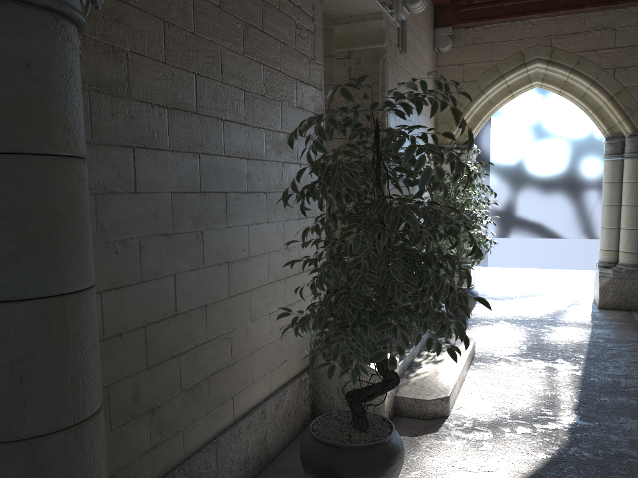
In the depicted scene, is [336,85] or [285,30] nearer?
[336,85]

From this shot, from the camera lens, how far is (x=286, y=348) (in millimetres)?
2680

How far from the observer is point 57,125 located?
0.91m

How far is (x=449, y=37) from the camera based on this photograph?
5760 mm

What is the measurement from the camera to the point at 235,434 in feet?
7.27

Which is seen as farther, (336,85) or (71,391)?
(336,85)

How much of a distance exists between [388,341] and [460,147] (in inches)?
189

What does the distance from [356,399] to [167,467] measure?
2.37 feet

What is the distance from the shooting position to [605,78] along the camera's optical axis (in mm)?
5409

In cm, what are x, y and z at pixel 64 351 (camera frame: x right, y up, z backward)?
(-43, -15, -94)

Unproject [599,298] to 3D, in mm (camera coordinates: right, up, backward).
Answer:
(2866, -346, -5649)

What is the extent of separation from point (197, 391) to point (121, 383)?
0.40 metres

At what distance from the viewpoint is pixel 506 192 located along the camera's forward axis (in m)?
7.64

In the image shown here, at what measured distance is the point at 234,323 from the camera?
2218mm

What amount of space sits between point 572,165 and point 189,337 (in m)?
6.75

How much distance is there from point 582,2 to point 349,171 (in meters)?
4.68

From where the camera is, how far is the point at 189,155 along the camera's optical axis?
6.24ft

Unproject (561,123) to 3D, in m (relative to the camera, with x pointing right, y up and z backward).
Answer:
(3.20, 1.86, -7.28)

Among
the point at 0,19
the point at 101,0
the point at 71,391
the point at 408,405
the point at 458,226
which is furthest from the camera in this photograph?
the point at 408,405

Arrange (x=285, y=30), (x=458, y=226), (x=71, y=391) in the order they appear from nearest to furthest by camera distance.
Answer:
(x=71, y=391) < (x=458, y=226) < (x=285, y=30)

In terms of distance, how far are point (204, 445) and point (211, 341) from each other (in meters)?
0.38

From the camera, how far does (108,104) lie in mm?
1539
